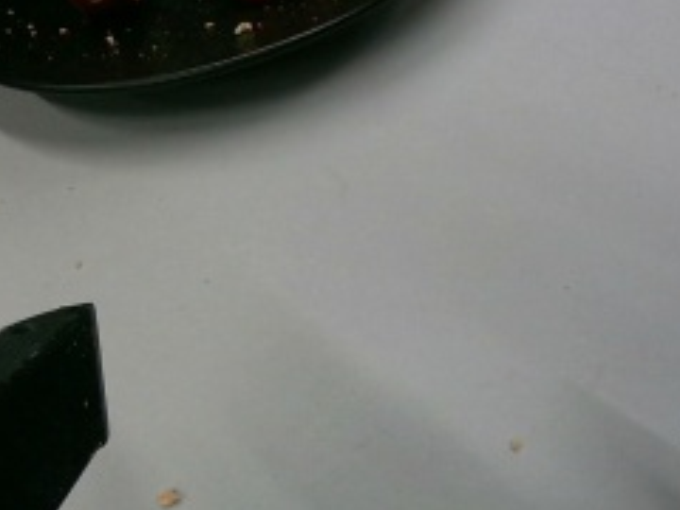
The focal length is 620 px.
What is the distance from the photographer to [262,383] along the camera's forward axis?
5.26 inches

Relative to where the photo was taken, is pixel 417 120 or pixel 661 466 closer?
pixel 661 466

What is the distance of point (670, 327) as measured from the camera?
0.409 ft

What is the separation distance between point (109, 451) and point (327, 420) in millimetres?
48

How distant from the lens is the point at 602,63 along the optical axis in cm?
17.4

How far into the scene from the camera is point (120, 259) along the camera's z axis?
16.3 cm

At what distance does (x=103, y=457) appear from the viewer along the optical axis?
130mm

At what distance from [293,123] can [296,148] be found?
0.036ft

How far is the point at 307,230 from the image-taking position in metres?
0.157

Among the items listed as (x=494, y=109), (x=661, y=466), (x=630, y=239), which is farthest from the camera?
(x=494, y=109)

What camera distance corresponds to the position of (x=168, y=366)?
0.460ft

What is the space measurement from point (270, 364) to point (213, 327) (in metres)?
0.018

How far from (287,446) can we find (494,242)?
66 millimetres

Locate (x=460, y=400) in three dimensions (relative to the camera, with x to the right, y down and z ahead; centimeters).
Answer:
(2.4, 2.9, 12.4)

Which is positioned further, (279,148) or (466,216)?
(279,148)

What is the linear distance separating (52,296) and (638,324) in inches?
5.52

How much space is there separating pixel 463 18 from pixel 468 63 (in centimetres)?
2.4

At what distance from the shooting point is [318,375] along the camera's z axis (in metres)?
0.133

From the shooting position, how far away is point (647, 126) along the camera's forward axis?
0.517 feet

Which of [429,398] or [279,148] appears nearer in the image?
[429,398]

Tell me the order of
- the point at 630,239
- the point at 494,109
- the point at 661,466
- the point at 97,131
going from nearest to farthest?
the point at 661,466 → the point at 630,239 → the point at 494,109 → the point at 97,131

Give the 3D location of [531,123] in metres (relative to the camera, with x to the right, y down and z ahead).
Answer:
(0.051, -0.035, 0.166)

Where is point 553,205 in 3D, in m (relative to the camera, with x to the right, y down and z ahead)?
(0.051, -0.012, 0.148)
